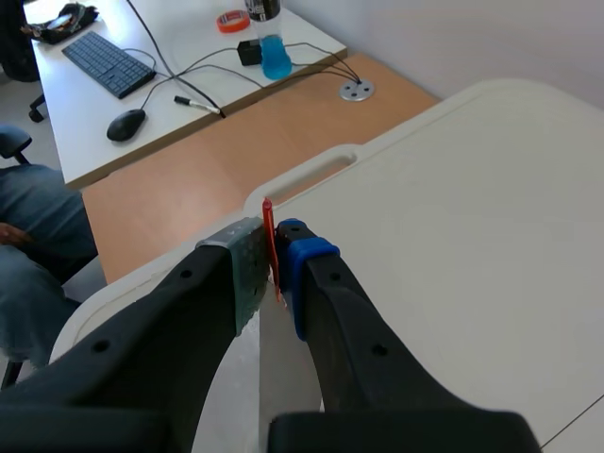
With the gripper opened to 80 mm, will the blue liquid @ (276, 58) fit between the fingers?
Yes
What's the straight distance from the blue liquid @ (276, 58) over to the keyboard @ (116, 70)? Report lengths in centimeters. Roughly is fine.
~45 cm
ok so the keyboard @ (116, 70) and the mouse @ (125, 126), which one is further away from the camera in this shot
The keyboard
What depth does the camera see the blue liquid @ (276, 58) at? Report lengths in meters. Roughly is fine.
~0.83 m
